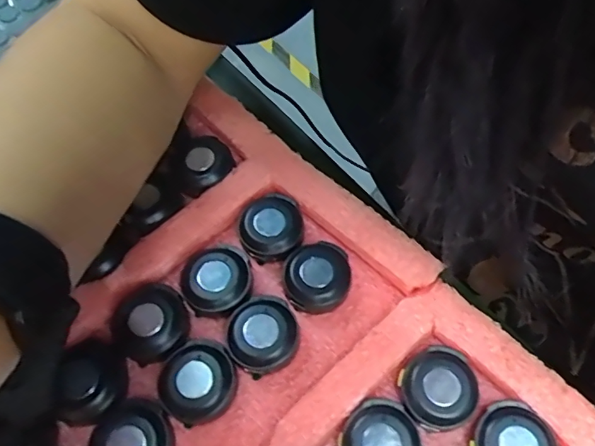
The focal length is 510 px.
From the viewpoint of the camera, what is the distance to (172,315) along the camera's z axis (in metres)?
0.209

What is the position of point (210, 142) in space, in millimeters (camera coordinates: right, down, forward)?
(-42, -39, 245)

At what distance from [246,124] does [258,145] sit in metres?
0.013

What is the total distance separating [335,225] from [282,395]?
0.075 metres

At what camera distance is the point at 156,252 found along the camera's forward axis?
0.730ft

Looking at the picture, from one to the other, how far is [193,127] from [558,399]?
0.208 metres

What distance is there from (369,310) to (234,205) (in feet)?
0.252

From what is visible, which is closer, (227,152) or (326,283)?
(326,283)

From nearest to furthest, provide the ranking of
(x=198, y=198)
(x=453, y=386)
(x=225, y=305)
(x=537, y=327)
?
(x=453, y=386)
(x=225, y=305)
(x=198, y=198)
(x=537, y=327)

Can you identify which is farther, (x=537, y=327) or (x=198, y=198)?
(x=537, y=327)

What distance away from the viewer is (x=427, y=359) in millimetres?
195

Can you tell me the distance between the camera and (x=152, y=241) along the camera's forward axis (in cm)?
22.5

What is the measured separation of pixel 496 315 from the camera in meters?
0.262

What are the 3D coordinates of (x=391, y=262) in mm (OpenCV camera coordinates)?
(40, 17, 212)

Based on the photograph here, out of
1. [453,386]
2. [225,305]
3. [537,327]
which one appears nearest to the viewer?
[453,386]

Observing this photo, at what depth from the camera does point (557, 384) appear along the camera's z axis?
188 mm

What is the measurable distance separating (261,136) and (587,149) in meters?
0.146

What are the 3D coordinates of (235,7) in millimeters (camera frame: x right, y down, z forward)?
(-25, -89, 210)

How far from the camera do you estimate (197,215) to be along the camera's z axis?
22.8 cm

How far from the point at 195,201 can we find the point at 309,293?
68 millimetres

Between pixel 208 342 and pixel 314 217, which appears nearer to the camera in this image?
pixel 208 342

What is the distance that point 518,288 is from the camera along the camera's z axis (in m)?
0.251

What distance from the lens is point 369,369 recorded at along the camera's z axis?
19.5cm
